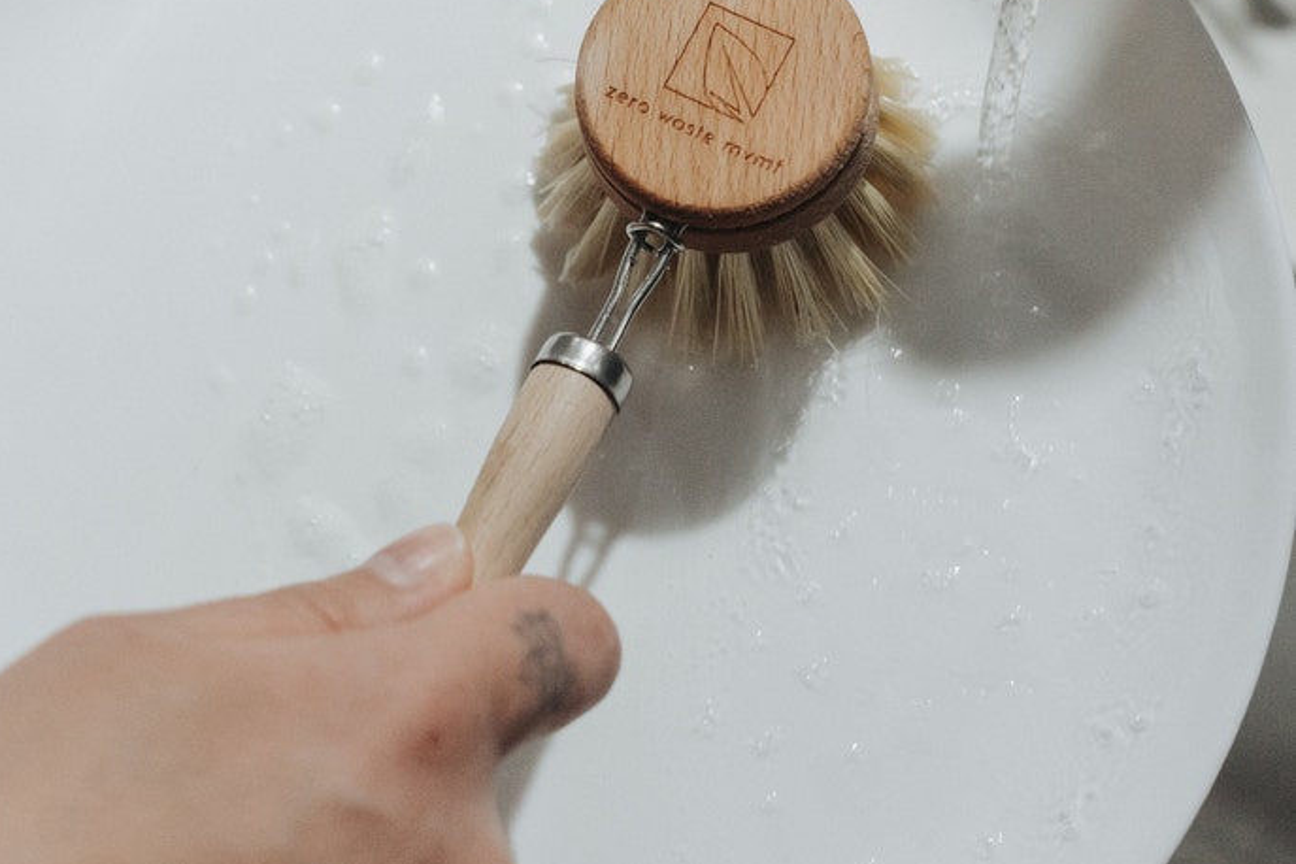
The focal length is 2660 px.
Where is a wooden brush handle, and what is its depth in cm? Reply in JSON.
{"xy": [534, 466], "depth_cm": 43.7}
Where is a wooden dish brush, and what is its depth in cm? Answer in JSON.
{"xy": [706, 199], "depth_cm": 44.7}
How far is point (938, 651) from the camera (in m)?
0.46
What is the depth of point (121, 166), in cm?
50.4
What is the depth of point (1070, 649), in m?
0.45
